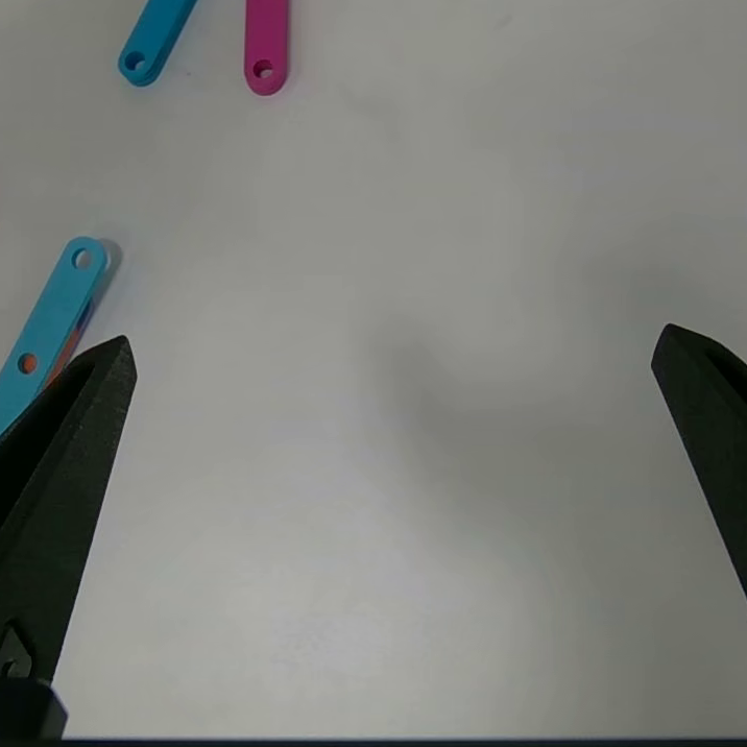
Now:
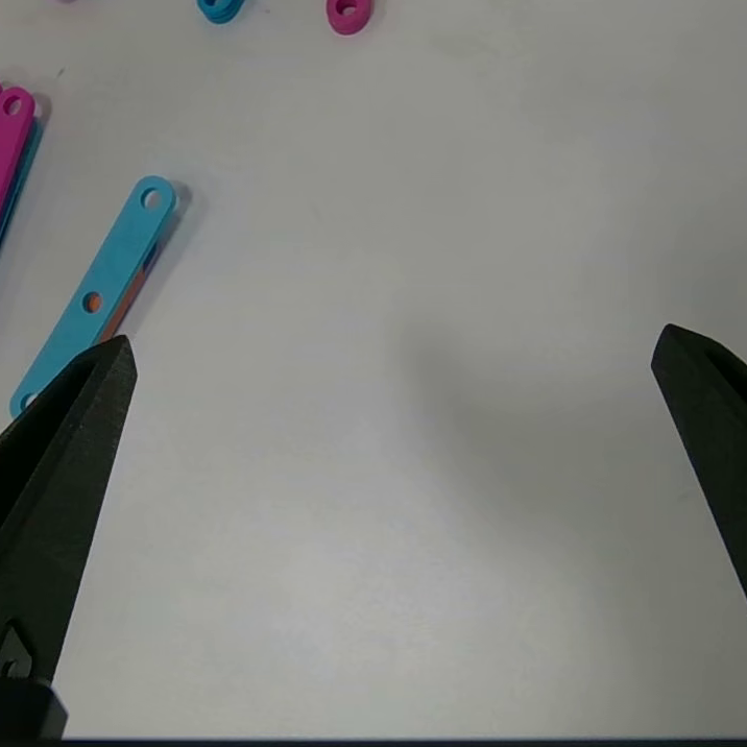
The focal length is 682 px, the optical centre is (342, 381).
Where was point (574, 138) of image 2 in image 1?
[482, 187]
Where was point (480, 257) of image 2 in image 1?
[403, 301]
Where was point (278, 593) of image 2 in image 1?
[229, 639]
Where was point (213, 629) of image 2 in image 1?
[166, 681]
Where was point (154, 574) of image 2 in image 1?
[104, 630]
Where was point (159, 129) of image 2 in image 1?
[86, 190]
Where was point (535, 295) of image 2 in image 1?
[456, 335]
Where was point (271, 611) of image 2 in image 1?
[223, 658]
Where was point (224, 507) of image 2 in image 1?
[171, 558]
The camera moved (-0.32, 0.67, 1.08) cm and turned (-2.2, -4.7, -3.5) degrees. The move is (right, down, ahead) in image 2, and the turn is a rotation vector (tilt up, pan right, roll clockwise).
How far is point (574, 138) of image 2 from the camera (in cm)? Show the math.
Match in image 1: (482, 187)
Lens distortion: small
With the camera's turn undone = (482, 187) rotated by (2.2, 4.7, 3.5) degrees = (556, 165)
Shift in y = 165 - 138 = 27 px
Pixels from centre = 165 - 381 = -216 px
Depth = (focal length × move down - pixels from centre × move ahead) / shift = (682 × 0.67 - (-216) × 1.08) / 27 = (456.94 - (-233.28)) / 27 = 690.22 / 27 = 25.6 cm
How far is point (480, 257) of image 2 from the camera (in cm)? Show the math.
Match in image 1: (403, 301)
Lens distortion: small
With the camera's turn undone = (403, 301) rotated by (2.2, 4.7, 3.5) degrees = (466, 279)
Shift in y = 279 - 257 = 22 px
Pixels from centre = 279 - 381 = -102 px
Depth = (focal length × move down - pixels from centre × move ahead) / shift = (682 × 0.67 - (-102) × 1.08) / 22 = (456.94 - (-110.16)) / 22 = 567.1 / 22 = 25.8 cm
